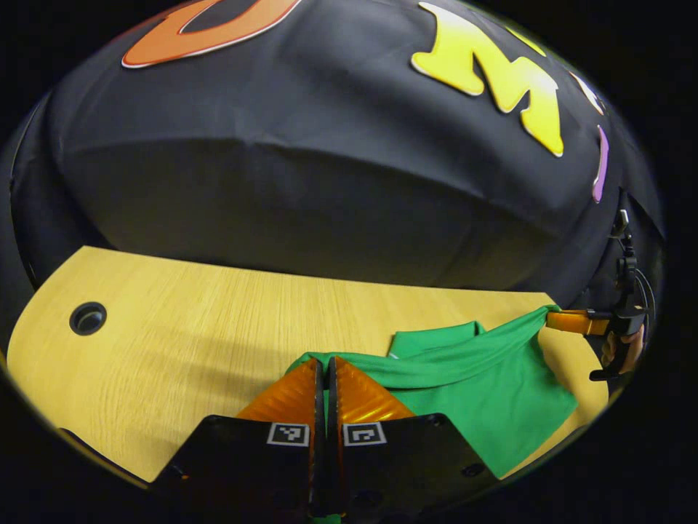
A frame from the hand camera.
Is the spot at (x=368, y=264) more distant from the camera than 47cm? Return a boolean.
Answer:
False
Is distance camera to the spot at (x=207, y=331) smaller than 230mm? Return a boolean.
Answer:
True
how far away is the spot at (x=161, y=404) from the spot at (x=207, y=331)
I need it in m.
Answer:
~0.092m.
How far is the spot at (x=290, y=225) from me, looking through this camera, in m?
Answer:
~0.238m.
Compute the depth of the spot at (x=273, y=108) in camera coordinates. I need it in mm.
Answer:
~164mm.
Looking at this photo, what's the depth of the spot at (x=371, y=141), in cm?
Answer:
~19.9cm.
